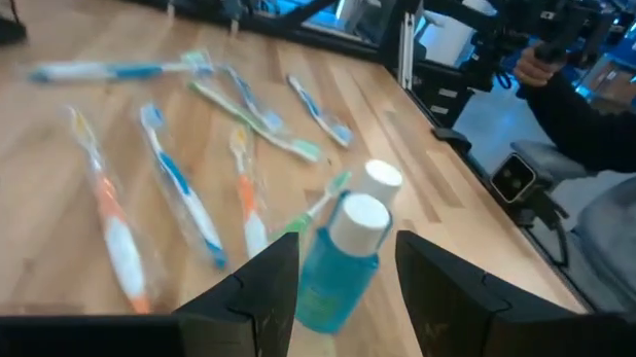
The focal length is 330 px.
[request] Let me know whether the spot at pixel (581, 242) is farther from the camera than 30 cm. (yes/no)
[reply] yes
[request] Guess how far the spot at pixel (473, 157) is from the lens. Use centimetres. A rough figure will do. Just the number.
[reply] 46
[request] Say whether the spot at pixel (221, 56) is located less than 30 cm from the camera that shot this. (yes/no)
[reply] no
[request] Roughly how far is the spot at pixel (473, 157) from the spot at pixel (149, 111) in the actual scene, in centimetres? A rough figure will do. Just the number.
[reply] 40
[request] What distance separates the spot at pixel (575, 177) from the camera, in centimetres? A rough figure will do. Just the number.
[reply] 74
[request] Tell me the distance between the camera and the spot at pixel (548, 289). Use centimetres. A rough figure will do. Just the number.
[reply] 28
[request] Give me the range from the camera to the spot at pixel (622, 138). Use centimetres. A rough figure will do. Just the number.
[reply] 64
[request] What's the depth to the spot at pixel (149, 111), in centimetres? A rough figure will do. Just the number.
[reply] 30
